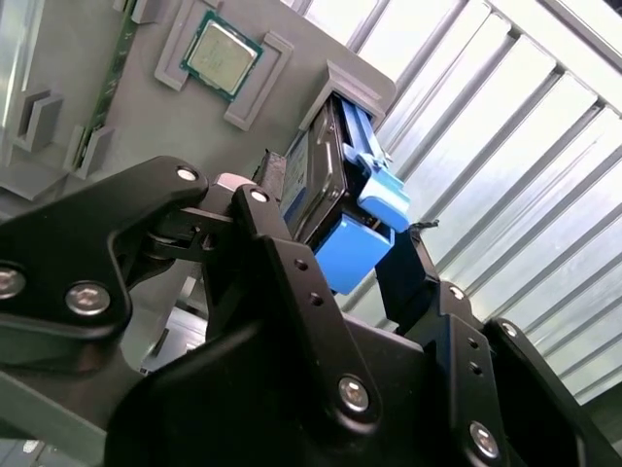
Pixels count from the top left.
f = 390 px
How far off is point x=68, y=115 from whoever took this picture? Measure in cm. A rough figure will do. 26 centimeters
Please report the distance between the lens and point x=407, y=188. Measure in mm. 288 millimeters
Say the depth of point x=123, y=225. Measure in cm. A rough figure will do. 8 centimeters
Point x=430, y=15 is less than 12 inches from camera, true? Yes
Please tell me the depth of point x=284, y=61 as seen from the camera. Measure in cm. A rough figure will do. 23 centimeters
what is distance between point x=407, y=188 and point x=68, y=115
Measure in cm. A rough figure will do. 24 centimeters
